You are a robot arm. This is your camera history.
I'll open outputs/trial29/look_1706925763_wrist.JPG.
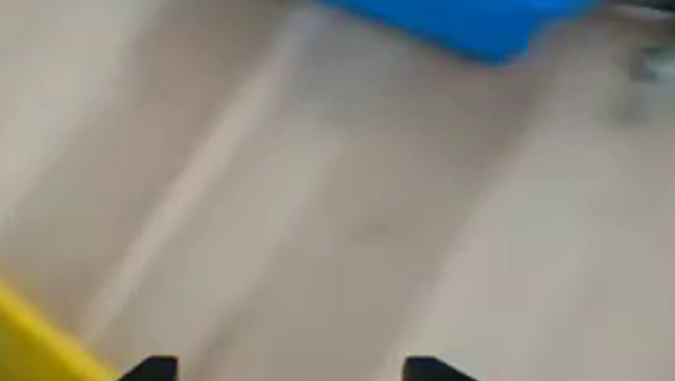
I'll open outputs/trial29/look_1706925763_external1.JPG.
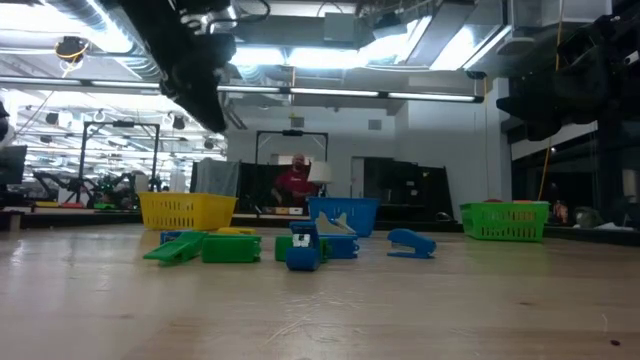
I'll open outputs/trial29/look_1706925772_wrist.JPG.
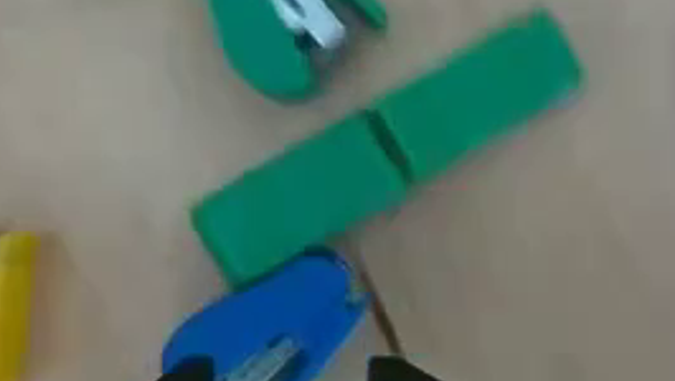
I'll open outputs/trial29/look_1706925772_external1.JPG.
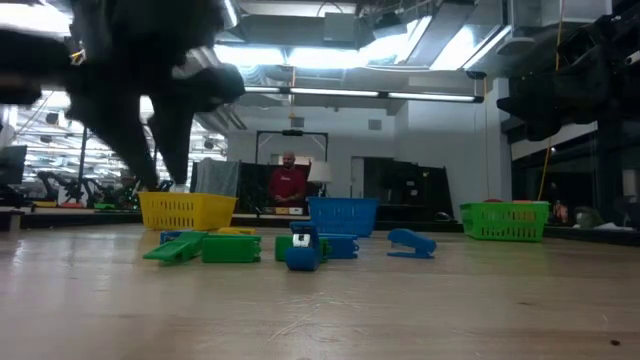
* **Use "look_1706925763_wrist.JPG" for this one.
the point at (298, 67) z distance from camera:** 30.2 cm
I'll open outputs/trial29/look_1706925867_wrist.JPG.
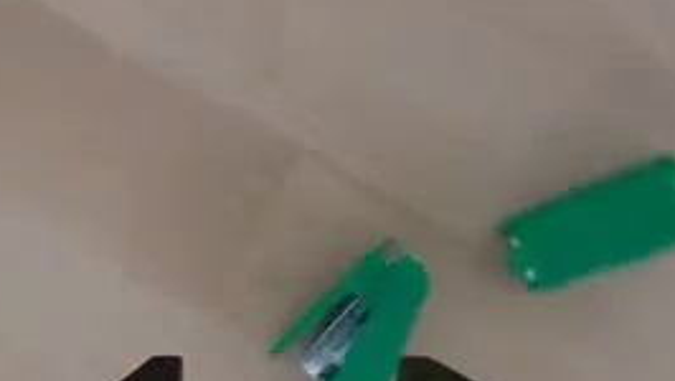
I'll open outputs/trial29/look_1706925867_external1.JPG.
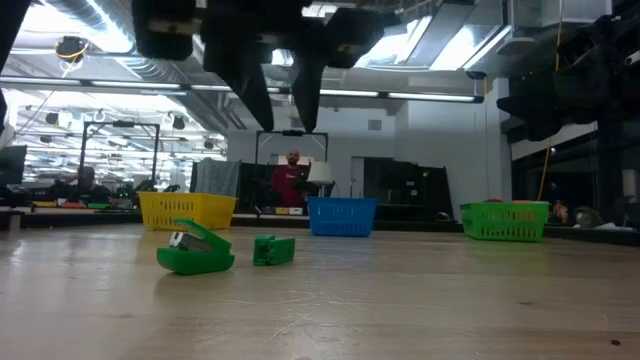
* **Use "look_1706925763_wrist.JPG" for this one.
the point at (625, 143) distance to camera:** 28.7 cm
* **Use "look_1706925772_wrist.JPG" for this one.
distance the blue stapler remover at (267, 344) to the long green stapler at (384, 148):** 4.3 cm
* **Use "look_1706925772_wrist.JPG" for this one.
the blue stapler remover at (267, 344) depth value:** 15.2 cm
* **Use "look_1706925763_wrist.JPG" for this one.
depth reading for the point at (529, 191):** 28.2 cm
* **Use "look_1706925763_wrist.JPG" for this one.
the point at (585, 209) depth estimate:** 27.9 cm
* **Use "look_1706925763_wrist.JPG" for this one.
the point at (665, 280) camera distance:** 27.0 cm
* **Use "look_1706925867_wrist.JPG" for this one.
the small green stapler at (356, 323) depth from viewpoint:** 19.5 cm
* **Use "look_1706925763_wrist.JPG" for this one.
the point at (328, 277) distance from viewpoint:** 27.3 cm
